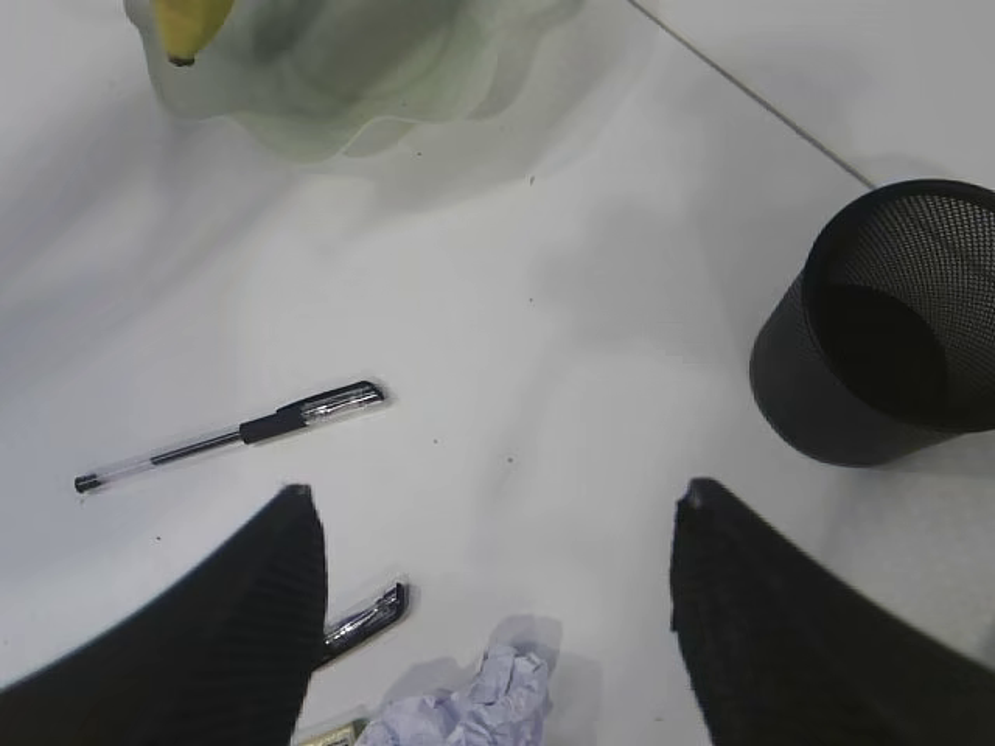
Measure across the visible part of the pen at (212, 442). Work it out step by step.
Real span ≈ 15.4 cm
Edges: (74, 485), (380, 390)
Span in pixels = √((380 − 74)² + (485 − 390)²) = 320 px
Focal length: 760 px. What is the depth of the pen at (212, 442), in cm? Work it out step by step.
Depth = focal length × real span ÷ span in pixels = 760 × 15.4 ÷ 320 = 36.6 cm
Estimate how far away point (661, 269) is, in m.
0.365
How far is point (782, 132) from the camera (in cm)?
37.9
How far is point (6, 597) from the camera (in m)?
0.363
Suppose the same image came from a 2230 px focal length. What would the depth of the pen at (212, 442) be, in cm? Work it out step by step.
Depth = focal length × real span ÷ span in pixels = 2230 × 15.4 ÷ 320 = 107.3 cm
